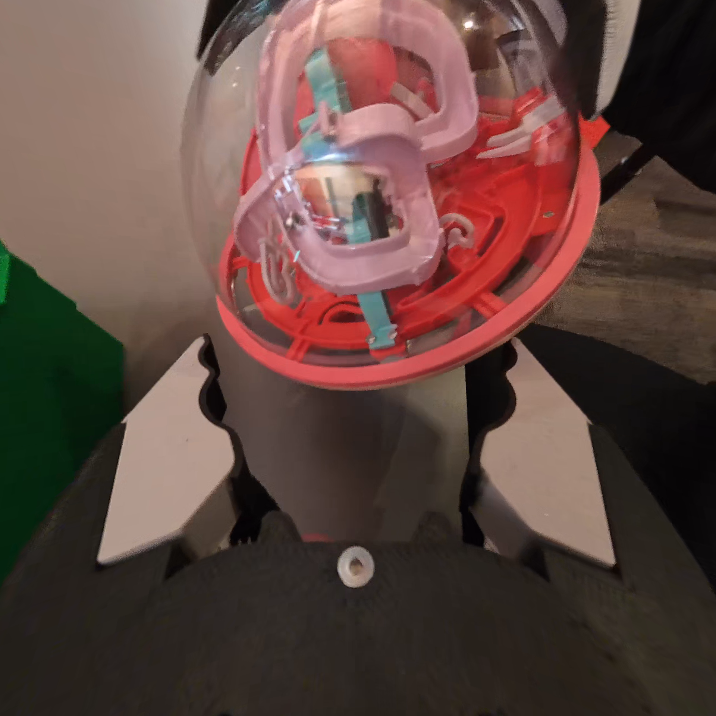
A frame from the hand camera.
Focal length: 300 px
Seen from the camera, the spot at pixel (660, 359) lies at a depth of 109 cm.
The estimated depth of the spot at pixel (17, 430) from the camera is 11 cm.
The camera's distance to the spot at pixel (288, 359) is greater than its distance to the spot at pixel (352, 81) by 3 cm.
Depth comparison of the spot at pixel (549, 621) and the spot at pixel (188, 123): the farther is the spot at pixel (188, 123).
